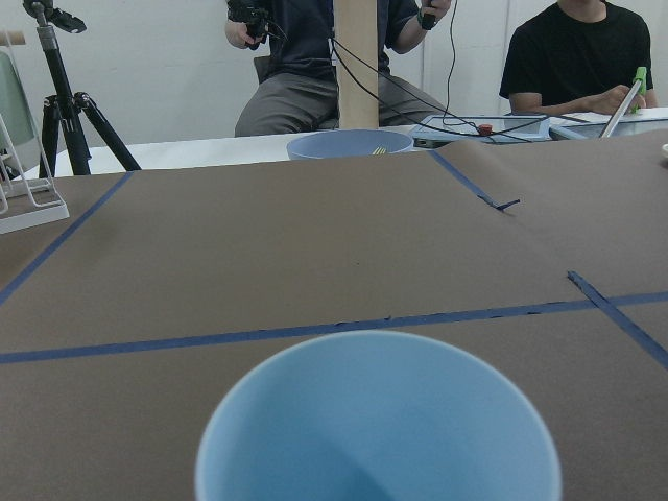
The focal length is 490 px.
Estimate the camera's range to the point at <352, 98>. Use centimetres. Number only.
117.9
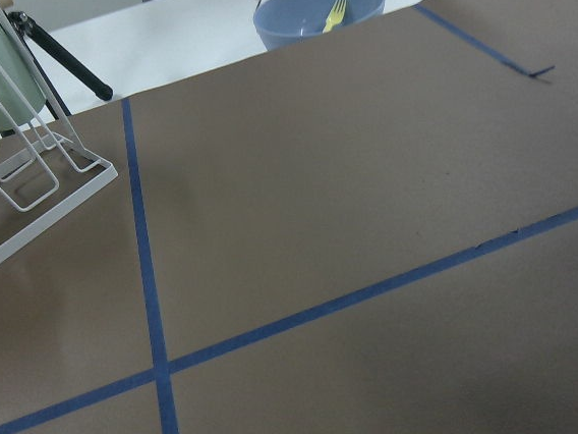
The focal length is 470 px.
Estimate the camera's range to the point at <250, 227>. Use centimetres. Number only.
39.3
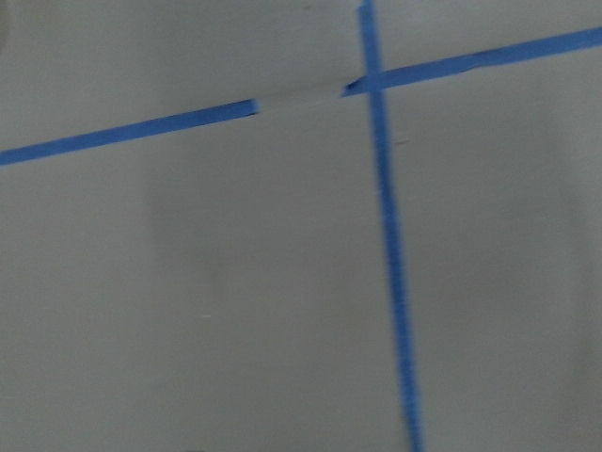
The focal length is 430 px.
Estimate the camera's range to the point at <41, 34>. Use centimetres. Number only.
29.1
